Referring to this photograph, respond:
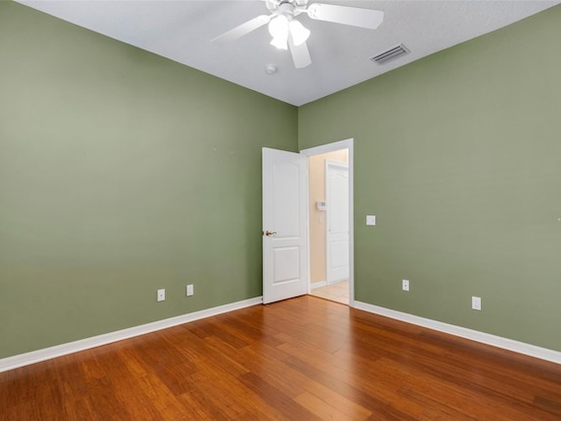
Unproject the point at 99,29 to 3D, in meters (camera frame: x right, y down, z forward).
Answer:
(-1.69, -1.69, 2.72)

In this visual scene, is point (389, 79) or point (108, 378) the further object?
point (389, 79)

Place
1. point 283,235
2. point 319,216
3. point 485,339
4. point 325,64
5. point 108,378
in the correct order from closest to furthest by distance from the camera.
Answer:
point 108,378
point 485,339
point 325,64
point 283,235
point 319,216

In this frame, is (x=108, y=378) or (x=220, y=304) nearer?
(x=108, y=378)

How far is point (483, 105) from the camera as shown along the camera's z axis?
276 centimetres

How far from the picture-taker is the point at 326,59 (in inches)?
126

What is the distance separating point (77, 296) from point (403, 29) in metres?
3.86

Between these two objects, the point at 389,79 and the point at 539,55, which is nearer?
the point at 539,55

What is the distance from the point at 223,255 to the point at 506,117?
3.29 m

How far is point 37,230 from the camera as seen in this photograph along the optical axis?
8.06 ft

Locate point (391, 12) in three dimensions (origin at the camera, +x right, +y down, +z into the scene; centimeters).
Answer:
(94, -168, 245)

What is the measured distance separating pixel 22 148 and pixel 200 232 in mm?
1762

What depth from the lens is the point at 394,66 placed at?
3.36 m

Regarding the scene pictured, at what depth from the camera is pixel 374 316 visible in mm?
3446

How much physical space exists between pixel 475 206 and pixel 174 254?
3154 mm

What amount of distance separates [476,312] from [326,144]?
105 inches

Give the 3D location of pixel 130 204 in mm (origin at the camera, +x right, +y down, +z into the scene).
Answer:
(-1513, -63, 2940)

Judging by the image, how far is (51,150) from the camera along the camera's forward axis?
253cm

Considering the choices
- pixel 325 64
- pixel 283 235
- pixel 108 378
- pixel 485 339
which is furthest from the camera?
pixel 283 235

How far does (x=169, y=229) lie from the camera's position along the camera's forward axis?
126 inches

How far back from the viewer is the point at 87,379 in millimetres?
2168

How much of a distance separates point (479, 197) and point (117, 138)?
3582mm

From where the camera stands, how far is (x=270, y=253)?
400 cm
